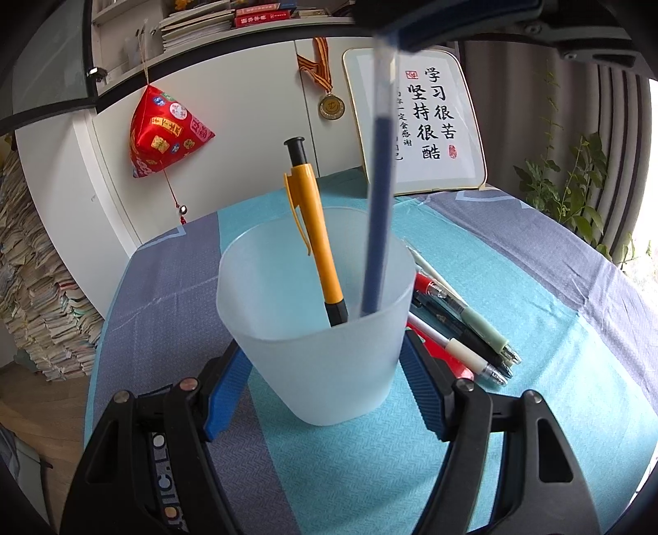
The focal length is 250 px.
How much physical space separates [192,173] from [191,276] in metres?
0.38

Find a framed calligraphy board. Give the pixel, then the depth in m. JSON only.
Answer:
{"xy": [424, 124], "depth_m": 0.297}

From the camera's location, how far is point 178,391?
2.63 inches

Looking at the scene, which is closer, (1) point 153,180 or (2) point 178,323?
(2) point 178,323

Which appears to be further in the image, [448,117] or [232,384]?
[448,117]

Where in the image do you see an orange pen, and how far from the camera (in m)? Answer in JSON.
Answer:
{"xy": [317, 239], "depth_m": 0.107}

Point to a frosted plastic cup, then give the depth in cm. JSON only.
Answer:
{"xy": [329, 342], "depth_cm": 7.1}

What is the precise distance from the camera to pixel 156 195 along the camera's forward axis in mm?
486

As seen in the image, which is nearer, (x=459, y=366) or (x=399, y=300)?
(x=399, y=300)

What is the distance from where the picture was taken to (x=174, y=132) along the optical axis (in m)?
0.35

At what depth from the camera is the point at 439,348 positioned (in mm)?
146

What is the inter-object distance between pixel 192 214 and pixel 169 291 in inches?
15.22

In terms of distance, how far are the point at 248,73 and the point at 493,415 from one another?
0.64 m

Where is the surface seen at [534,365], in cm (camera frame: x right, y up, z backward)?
(13.9, -6.6, -12.0)

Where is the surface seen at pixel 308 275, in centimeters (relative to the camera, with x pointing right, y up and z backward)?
(-1.1, -0.3, -12.3)

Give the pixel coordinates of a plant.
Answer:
(576, 194)

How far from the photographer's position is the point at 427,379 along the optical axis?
79 mm

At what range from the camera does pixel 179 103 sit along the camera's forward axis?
386mm

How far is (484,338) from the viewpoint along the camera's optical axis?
0.14m

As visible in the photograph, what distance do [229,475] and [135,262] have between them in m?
0.34

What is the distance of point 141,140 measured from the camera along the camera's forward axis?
0.29 m
